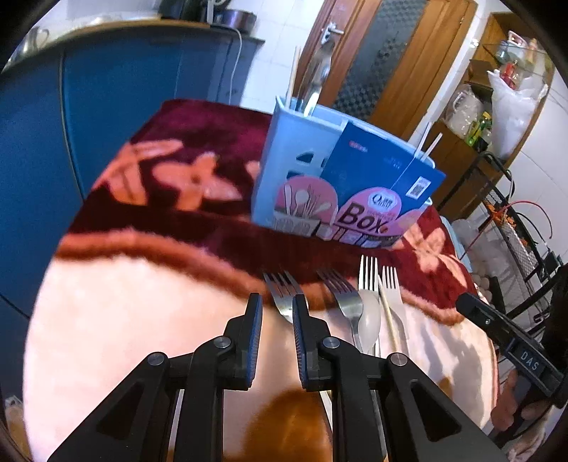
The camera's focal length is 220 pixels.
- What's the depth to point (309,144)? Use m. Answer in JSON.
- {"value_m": 0.145}
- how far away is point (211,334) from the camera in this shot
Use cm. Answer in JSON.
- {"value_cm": 13.1}
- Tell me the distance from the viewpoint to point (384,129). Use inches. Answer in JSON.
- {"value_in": 46.7}
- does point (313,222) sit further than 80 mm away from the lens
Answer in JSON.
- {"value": true}
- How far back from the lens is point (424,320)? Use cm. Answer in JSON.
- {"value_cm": 19.0}
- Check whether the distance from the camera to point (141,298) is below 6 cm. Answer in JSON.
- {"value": false}
